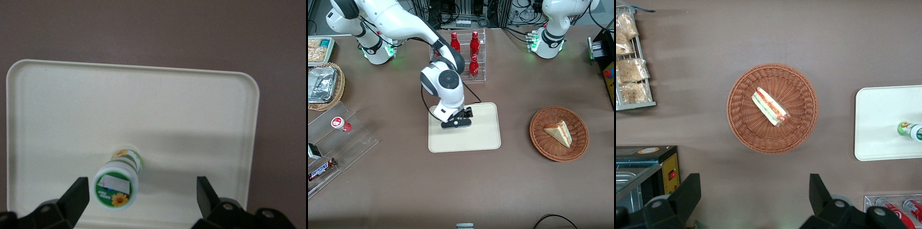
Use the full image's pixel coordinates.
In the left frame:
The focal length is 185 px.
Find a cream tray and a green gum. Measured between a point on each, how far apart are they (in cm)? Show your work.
Cream tray: at (191, 110), depth ≈ 28.6 cm
Green gum: at (117, 185), depth ≈ 19.8 cm
Difference across the image ≈ 12.8 cm
Depth difference = 28.6 − 19.8 = 8.8 cm
Straight-line distance = √(difference across the image² + depth difference²) = √(12.8² + 8.8²) = 15.5 cm
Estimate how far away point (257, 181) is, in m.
0.296
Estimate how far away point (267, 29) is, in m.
0.276
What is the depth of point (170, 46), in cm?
28.0
